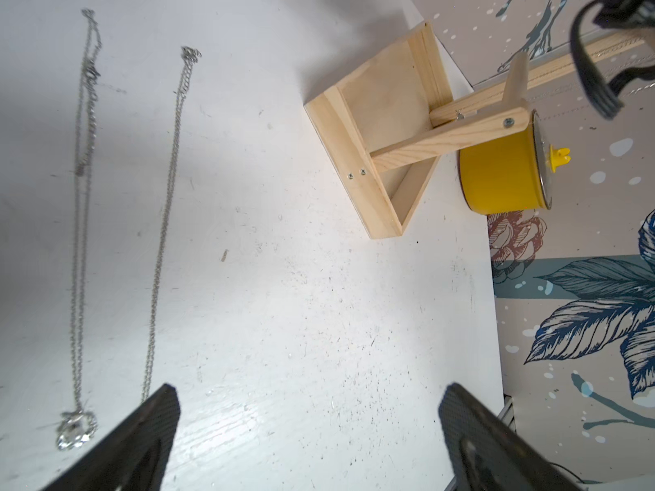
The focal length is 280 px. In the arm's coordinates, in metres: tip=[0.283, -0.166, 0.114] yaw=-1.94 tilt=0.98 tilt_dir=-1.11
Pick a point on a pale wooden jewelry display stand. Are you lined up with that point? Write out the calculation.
Pale wooden jewelry display stand: pixel (346, 140)
Going straight down, the gripper lands at: (188, 354)
Gap right in the image: about 0.116 m
Gap up in the image: about 0.163 m
Image right, in the arm's axes = (cos(yaw), sin(yaw)) = (cos(-1.94), sin(-1.94)) = (-0.361, -0.933)
Image up, in the arm's axes = (-sin(yaw), cos(yaw)) = (0.933, -0.361)
Move = gap right * image right + gap up * image up = 0.116 * (-0.361, -0.933) + 0.163 * (0.933, -0.361) = (0.110, -0.167) m
Goal = tip + move = (0.283, -0.166) + (0.110, -0.167) = (0.393, -0.333) m
Length of the move = sqrt(0.110^2 + (-0.167)^2) = 0.200 m
Lined up (within 0.02 m)? 0.200 >= 0.02, so no
